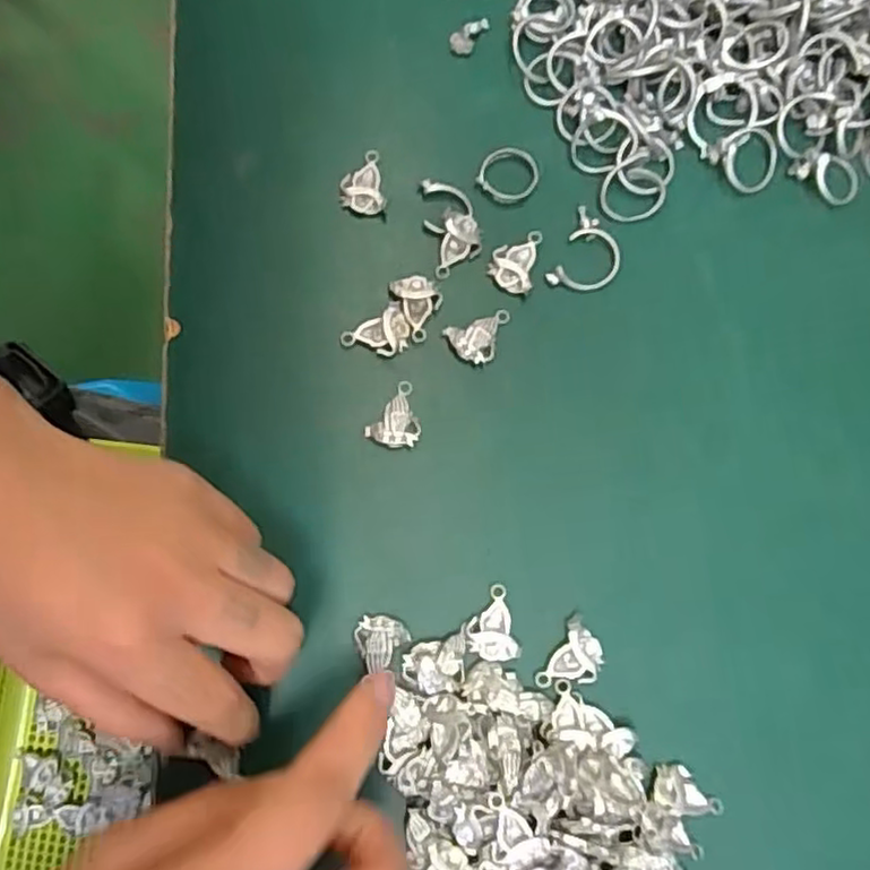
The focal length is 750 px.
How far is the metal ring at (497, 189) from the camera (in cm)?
26.6
